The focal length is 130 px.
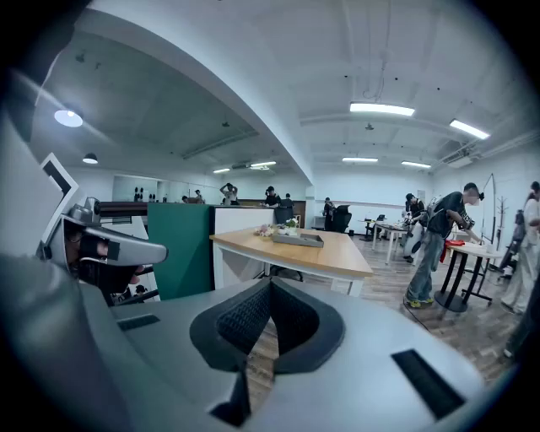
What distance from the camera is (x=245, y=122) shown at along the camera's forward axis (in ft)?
10.17

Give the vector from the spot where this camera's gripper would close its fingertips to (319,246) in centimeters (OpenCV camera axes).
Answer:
(32.2, 15.1, 69.5)

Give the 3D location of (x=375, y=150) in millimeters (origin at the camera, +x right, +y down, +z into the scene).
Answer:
(3790, -2396, 3628)

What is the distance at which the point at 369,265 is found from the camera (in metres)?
2.05

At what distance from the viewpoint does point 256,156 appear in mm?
5410

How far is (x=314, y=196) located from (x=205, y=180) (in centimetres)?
553.2

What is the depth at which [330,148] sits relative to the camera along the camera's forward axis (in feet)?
14.06

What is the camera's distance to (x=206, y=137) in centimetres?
381.5

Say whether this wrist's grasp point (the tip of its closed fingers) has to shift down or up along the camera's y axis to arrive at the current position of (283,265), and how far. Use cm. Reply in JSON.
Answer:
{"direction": "down", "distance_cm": 20.4}

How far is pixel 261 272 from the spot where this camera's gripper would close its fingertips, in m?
1.70

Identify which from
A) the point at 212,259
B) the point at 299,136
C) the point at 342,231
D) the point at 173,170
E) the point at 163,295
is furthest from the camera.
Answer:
the point at 173,170

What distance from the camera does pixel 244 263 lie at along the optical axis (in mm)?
1277

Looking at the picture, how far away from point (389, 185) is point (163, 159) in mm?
9508

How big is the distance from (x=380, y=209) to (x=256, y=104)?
5.59 metres

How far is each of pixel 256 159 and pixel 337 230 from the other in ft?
15.62

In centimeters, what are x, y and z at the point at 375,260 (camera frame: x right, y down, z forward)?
(228.9, 97.6, 226.8)

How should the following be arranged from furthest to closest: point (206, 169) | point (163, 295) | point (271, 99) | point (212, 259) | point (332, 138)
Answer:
point (206, 169) → point (332, 138) → point (271, 99) → point (212, 259) → point (163, 295)

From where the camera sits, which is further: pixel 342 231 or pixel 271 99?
pixel 342 231

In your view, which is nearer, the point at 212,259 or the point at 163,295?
the point at 163,295

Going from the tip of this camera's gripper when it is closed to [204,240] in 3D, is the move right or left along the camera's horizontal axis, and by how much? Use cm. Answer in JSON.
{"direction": "left", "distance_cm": 49.5}

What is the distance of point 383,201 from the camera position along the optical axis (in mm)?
4155

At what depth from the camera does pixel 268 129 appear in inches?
65.65

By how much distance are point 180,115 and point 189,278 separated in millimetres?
4043

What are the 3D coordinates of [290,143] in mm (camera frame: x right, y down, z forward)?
(411, -1552, 2525)

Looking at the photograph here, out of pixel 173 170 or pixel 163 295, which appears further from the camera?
pixel 173 170

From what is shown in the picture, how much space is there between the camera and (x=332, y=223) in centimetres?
229.0

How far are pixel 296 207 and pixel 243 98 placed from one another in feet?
16.32
